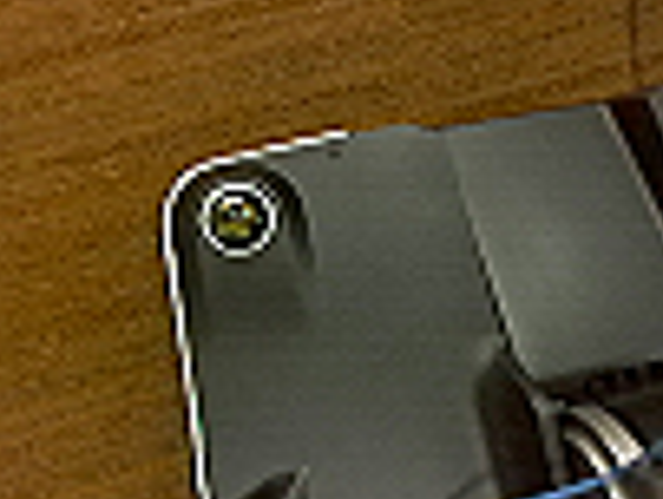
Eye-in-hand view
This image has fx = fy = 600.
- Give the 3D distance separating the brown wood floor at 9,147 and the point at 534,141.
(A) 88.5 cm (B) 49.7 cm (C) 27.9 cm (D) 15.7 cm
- B
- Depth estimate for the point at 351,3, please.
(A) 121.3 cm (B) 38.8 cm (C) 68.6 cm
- C
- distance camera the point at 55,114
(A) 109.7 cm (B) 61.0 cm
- B
